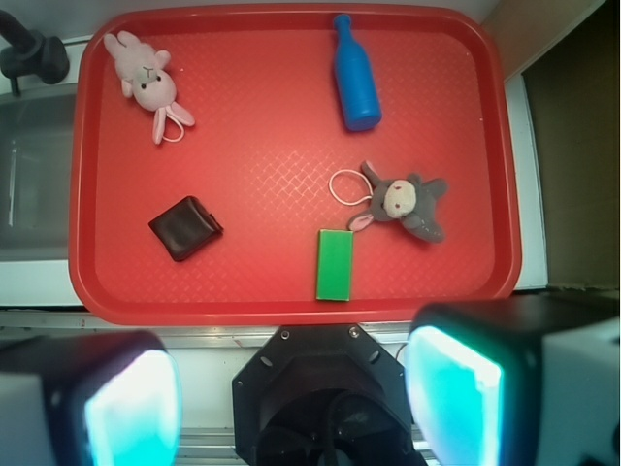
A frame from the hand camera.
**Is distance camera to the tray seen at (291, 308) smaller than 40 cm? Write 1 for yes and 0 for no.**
1

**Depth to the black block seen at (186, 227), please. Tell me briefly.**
27.1 cm.

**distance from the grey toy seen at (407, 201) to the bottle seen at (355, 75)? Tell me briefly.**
roughly 12.1 cm

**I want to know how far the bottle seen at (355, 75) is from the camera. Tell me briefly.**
Roughly 27.7 cm from the viewpoint.

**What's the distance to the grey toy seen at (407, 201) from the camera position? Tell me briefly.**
The depth is 26.3 cm.

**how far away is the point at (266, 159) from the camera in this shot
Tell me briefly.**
About 29.5 cm.

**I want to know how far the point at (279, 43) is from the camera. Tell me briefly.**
Estimated at 30.4 cm.

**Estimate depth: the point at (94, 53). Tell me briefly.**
28.8 cm, roughly.

